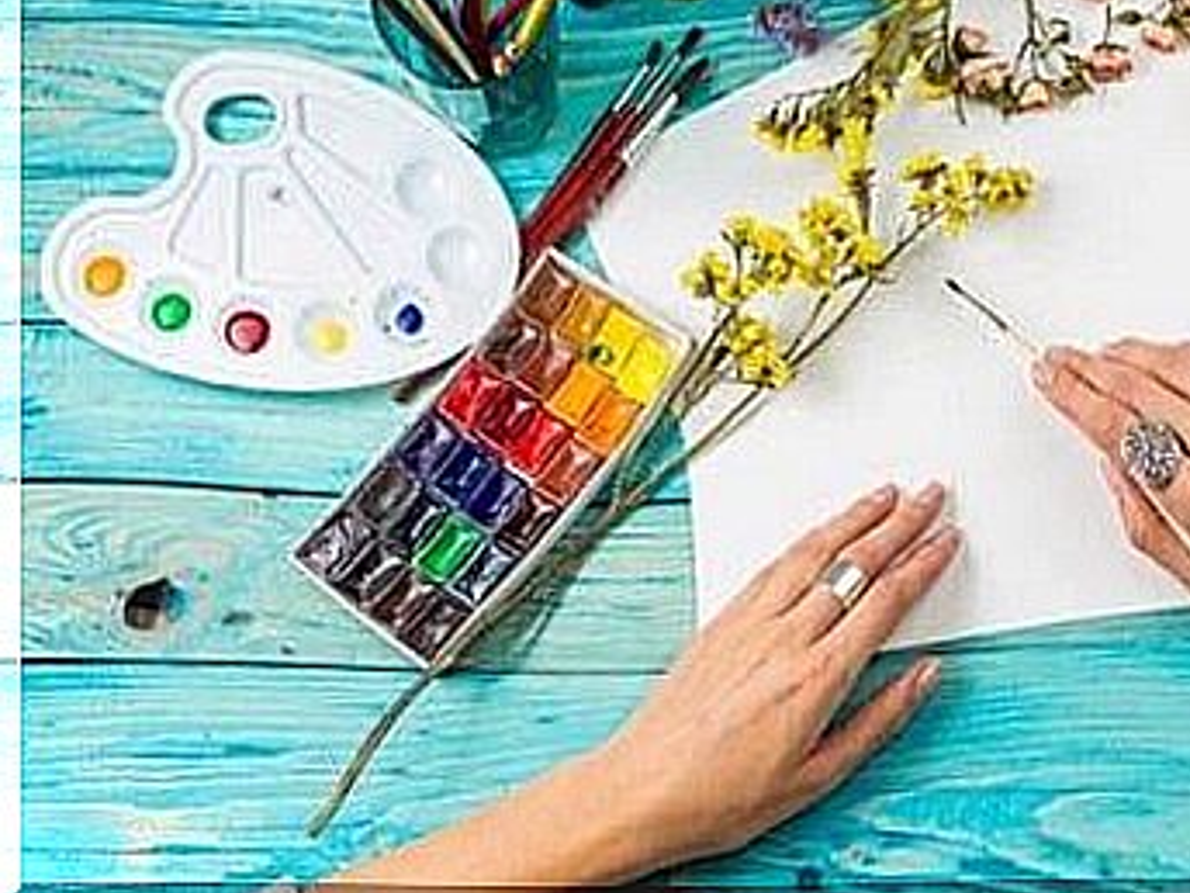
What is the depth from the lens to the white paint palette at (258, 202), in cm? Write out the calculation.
Edges: (41, 252), (522, 252)
True size across the line of sight ≈ 22.6 cm
Size in the image = 522 - 41 = 481 px
Focal length ≈ 2960 px
Distance from the camera = focal length · true size / size in the image = 2960 · 22.6 / 481 = 139.1 cm
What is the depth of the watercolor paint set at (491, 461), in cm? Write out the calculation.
Edges: (630, 301), (361, 620)
True size across the line of sight ≈ 19.1 cm
Size in the image = √((630 - 361)² + (620 - 301)²) = 417 px
Distance from the camera = focal length · true size / size in the image = 2960 · 19.1 / 417 = 135.6 cm
